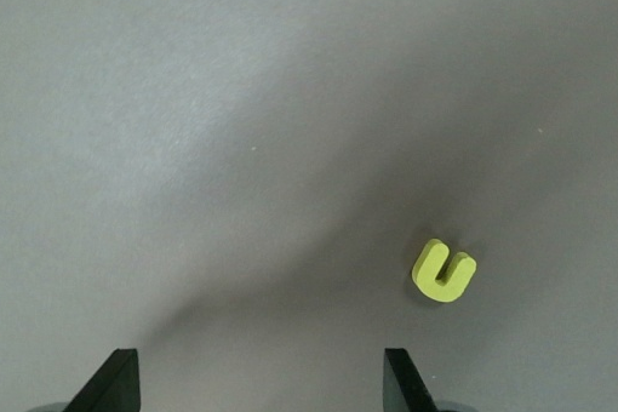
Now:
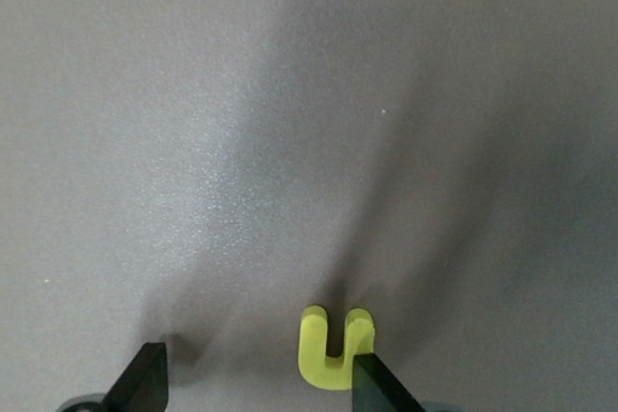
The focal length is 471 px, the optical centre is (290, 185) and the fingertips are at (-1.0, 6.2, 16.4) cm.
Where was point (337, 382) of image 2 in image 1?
[437, 294]
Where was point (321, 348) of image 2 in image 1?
[437, 268]
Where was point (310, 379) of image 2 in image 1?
[421, 286]
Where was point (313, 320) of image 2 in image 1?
[440, 247]
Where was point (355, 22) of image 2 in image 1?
[556, 74]
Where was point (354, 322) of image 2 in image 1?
[466, 259]
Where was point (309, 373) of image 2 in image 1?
[422, 282]
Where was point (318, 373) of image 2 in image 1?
[428, 284]
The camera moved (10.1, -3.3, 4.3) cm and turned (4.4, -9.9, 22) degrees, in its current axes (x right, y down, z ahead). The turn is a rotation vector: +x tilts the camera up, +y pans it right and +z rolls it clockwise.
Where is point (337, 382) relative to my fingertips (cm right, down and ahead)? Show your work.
Match in image 1: (437, 294)
Lens distortion: small
With the camera's turn undone = (437, 294) rotated by (-4.4, 9.9, -22) degrees = (576, 256)
Shift in x = 576 - 337 = 239 px
Pixels from centre = 576 - 290 = 286 px
Depth = (focal length * move right - pixels from centre * move ahead) / shift = (471 * 10.1 - 286 * 4.3) / 239 = (4757.1 - 1229.8) / 239 = 3527.3 / 239 = 14.8 cm
Right of the camera = (x - centre x) * depth / focal length = (337 - 290) * 14.8 / 471 = 1.5 cm
Down from the camera = (y - centre y) * depth / focal length = (382 - 185) * 14.8 / 471 = 6.2 cm
From the fingertips = (right, down, depth) - fingertips = (1.5, 6.2, 14.8) - (-1.0, 6.2, 16.4) = (2.5, 0.0, -1.6) cm
If I closed now, would that point be between the fingertips? maybe
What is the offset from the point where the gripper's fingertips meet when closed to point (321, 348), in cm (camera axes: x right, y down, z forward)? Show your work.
Match in image 1: (437, 268)
Lens distortion: small
With the camera's turn undone = (437, 268) rotated by (-4.4, 9.9, -22) degrees = (563, 229)
Shift in x = 563 - 321 = 242 px
Pixels from centre = 563 - 290 = 273 px
Depth = (focal length * move right - pixels from centre * move ahead) / shift = (471 * 10.1 - 273 * 4.3) / 242 = (4757.1 - 1173.9) / 242 = 3583.2 / 242 = 14.8 cm
Right of the camera = (x - centre x) * depth / focal length = (321 - 290) * 14.8 / 471 = 1.0 cm
Down from the camera = (y - centre y) * depth / focal length = (348 - 185) * 14.8 / 471 = 5.1 cm
From the fingertips = (right, down, depth) - fingertips = (1.0, 5.1, 14.8) - (-1.0, 6.2, 16.4) = (2.0, -1.1, -1.6) cm
If I closed now, would that point be between the fingertips? maybe
